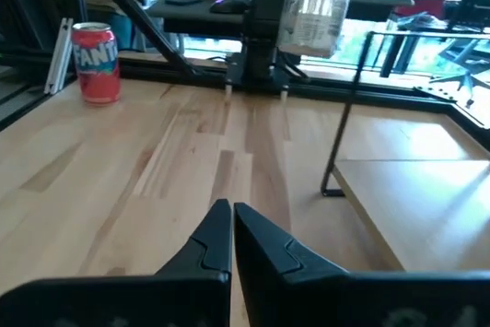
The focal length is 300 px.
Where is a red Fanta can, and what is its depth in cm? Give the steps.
Position in the image: (92, 36)
Edge pixels: (92, 22), (101, 103)
Apparent span = sqrt((101 - 92)^2 + (103 - 22)^2) = 81 px
True span ≈ 12.2 cm
Depth = focal length * true span / apparent span = 300 * 12.2 / 81 = 45.2 cm
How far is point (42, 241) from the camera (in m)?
0.275
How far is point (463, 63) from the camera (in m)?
2.898
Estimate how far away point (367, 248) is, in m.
0.291
